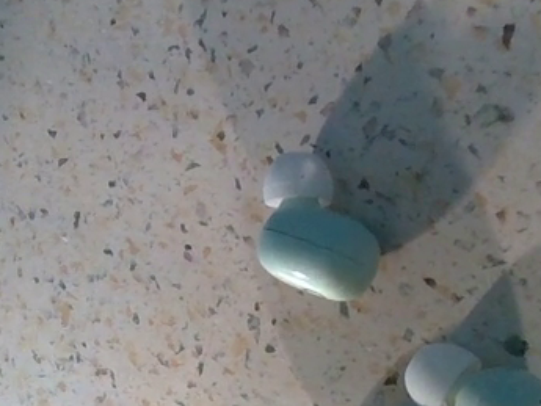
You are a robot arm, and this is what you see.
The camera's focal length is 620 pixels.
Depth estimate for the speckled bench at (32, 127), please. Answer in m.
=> 0.159m
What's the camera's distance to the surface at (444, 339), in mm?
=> 101mm
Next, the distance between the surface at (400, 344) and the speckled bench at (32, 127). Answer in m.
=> 0.107m
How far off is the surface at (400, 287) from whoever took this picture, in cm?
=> 10.5cm
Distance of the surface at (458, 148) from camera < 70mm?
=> nope
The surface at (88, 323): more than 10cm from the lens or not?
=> yep
